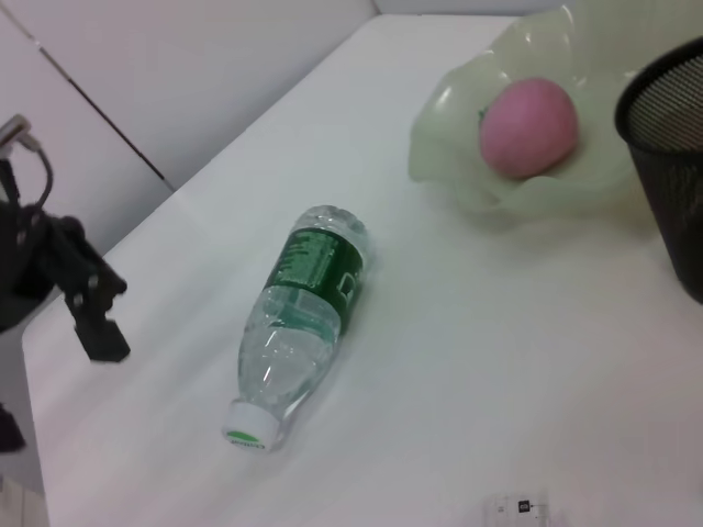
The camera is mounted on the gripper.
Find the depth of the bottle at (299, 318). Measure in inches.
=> 16.6 in
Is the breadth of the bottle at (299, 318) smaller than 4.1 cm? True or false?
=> False
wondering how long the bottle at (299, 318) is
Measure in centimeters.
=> 17.8 cm
